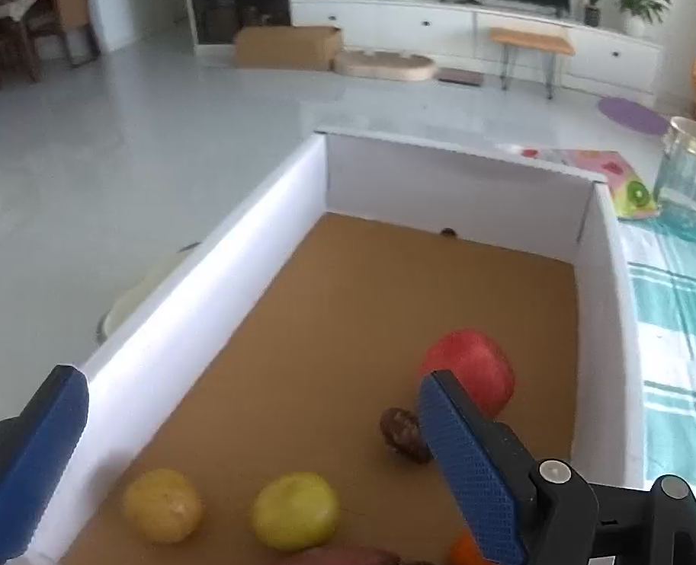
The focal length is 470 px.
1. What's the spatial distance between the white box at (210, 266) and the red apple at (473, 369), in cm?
19.2
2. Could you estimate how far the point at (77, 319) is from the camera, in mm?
1226
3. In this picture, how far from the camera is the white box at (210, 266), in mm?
320
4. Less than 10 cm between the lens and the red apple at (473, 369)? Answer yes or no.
No.
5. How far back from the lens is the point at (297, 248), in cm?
47.0
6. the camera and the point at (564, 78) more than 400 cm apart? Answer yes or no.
No.
